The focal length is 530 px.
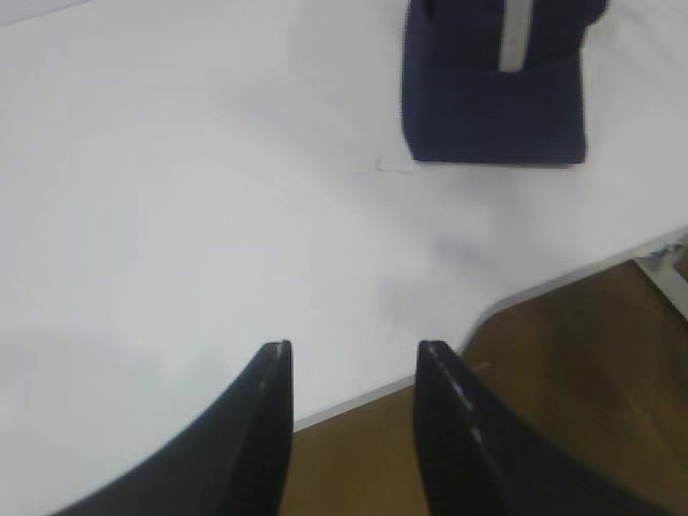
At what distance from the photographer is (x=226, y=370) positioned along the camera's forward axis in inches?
14.23

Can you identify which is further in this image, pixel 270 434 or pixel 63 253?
pixel 63 253

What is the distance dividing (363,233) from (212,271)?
12.2cm

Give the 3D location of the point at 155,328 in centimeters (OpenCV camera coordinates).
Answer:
(-13.7, 6.4, 38.7)

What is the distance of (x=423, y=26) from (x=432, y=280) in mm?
182

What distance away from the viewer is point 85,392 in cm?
36.3

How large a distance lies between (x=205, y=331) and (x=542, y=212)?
0.878 feet

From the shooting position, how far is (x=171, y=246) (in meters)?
0.431

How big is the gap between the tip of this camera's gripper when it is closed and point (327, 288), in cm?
27.1

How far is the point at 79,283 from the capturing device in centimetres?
42.0

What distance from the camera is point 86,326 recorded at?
1.295ft

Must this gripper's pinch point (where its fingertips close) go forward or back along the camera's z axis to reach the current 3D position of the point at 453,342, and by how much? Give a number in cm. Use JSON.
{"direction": "forward", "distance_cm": 23.6}

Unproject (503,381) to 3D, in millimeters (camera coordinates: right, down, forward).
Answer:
(335, 295, 1115)

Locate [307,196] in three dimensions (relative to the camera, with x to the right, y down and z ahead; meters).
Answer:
(-0.031, -0.038, 0.447)

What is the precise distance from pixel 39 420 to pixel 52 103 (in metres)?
0.360

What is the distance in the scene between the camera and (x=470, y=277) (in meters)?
0.382

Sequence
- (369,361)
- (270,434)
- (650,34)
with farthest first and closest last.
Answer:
1. (650,34)
2. (369,361)
3. (270,434)

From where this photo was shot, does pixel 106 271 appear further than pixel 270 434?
Yes

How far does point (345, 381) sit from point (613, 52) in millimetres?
409

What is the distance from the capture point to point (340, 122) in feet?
1.635

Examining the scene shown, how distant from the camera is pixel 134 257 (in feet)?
1.408

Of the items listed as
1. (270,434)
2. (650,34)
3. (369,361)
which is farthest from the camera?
(650,34)

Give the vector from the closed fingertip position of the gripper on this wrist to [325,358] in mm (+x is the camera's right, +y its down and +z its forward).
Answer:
(-16, 45, 239)

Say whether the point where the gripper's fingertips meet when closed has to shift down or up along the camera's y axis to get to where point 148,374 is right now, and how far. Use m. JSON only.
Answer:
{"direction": "down", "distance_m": 0.057}

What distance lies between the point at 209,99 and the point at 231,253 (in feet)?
0.664

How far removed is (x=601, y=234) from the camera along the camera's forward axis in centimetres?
39.1

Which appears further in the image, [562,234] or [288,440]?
[562,234]
